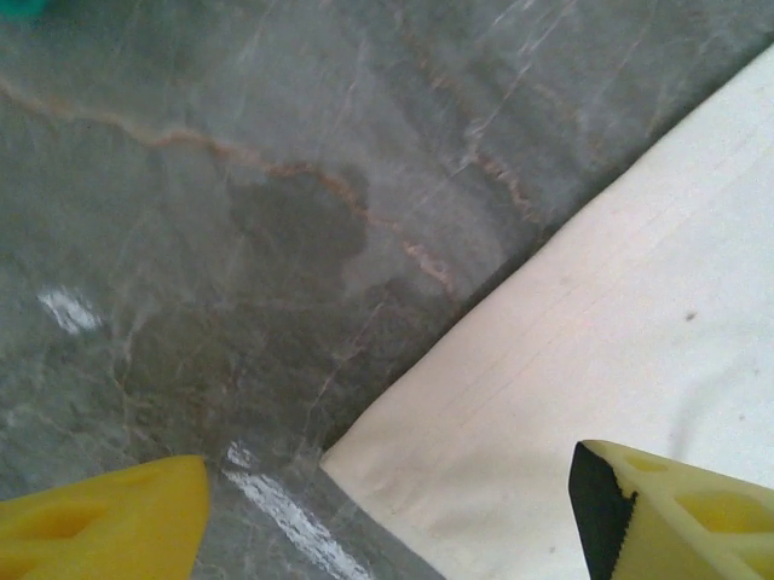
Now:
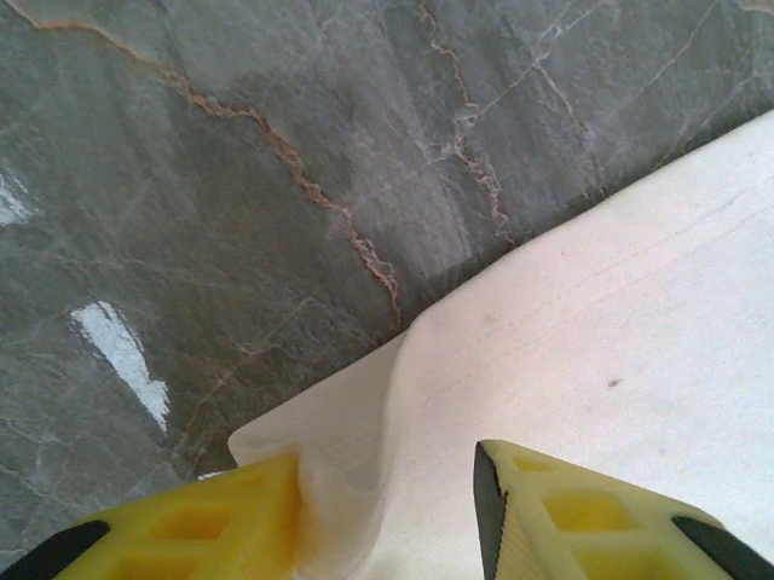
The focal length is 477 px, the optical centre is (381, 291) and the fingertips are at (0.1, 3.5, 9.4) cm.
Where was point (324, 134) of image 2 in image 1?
[366, 170]
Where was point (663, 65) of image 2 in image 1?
[629, 48]
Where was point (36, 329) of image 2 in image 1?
[179, 369]
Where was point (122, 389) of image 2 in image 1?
[249, 407]
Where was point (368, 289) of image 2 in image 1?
[426, 286]
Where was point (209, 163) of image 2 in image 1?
[284, 212]
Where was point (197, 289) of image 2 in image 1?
[292, 313]
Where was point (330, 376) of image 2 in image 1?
[412, 366]
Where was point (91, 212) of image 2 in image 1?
[205, 269]
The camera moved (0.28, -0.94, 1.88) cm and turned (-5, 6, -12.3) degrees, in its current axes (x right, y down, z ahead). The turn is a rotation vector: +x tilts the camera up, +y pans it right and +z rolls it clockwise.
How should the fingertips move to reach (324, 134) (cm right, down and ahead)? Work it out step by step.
In image 1: (366, 170)
Lens distortion: small
Corrected for the turn = (366, 170) rotated by (5, -6, 12.3) degrees = (347, 118)
Parallax in x = 347 - 324 = 23 px
Pixels from centre = 347 - 381 = -34 px
Depth = (focal length · move right - pixels from centre · move ahead) / parallax = (477 · 0.28 - (-34) · 1.88) / 23 = (133.56 - (-63.92)) / 23 = 197.48 / 23 = 8.6 cm
Right of the camera = (x - centre x) · depth / focal length = (324 - 381) · 8.6 / 477 = -1.0 cm
Down from the camera = (y - centre y) · depth / focal length = (134 - 291) · 8.6 / 477 = -2.8 cm
Offset = (right, down, depth) - fingertips = (-1.0, -2.8, 8.6) - (0.1, 3.5, 9.4) = (-1.1, -6.3, -0.8) cm
Between the fingers? no
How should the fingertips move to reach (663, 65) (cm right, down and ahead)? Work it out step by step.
In image 1: (629, 48)
Lens distortion: small
Corrected for the turn = (629, 48) rotated by (5, -6, 12.3) degrees = (627, 62)
Parallax in x = 627 - 663 = -36 px
Pixels from centre = 627 - 381 = 246 px
Depth = (focal length · move right - pixels from centre · move ahead) / parallax = (477 · 0.28 - 246 · 1.88) / (-36) = (133.56 - 462.48) / (-36) = -328.92 / (-36) = 9.1 cm
Right of the camera = (x - centre x) · depth / focal length = (663 - 381) · 9.1 / 477 = 5.4 cm
Down from the camera = (y - centre y) · depth / focal length = (65 - 291) · 9.1 / 477 = -4.3 cm
Offset = (right, down, depth) - fingertips = (5.4, -4.3, 9.1) - (0.1, 3.5, 9.4) = (5.3, -7.8, -0.3) cm
Between the fingers? no
